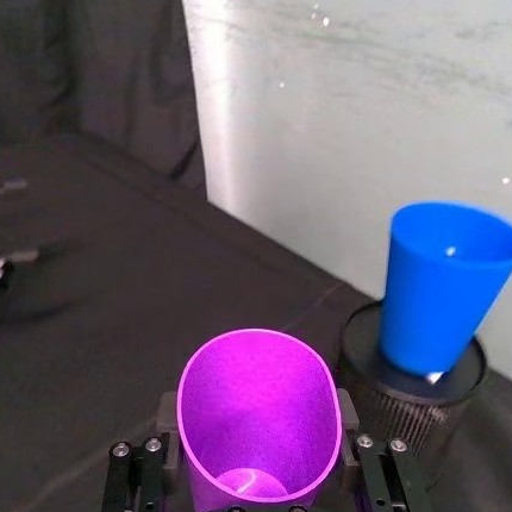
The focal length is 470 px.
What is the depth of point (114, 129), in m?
0.885
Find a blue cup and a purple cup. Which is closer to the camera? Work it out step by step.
Blue cup: pixel (448, 248), depth: about 27.5 cm
Purple cup: pixel (257, 403), depth: about 17.5 cm
Depths: 17.5 < 27.5
Closer to the camera: purple cup
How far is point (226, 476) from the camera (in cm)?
18.9
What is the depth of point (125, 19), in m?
0.794
